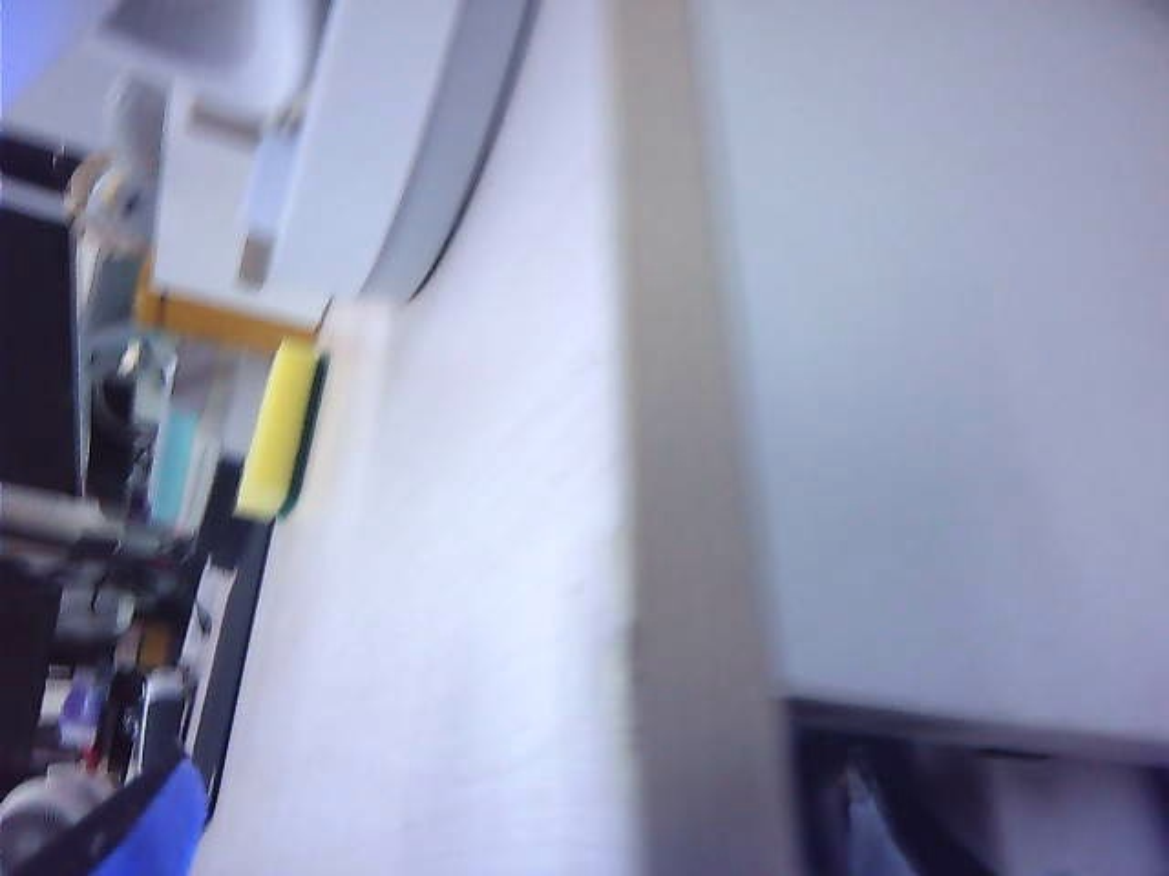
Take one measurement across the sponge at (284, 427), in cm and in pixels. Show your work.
True size ≈ 12.0 cm
Opposite edges: (261, 521), (305, 344)
Apparent size = √((305 − 261)² + (521 − 344)²) = 182 px
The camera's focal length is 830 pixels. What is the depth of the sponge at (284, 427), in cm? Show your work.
Distance = focal length × true size / apparent size = 830 × 12.0 / 182 = 54.7 cm
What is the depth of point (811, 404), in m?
0.13
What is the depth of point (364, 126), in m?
0.23
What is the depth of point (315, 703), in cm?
30.3
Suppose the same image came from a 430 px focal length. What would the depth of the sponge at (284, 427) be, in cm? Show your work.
Distance = focal length × true size / apparent size = 430 × 12.0 / 182 = 28.4 cm
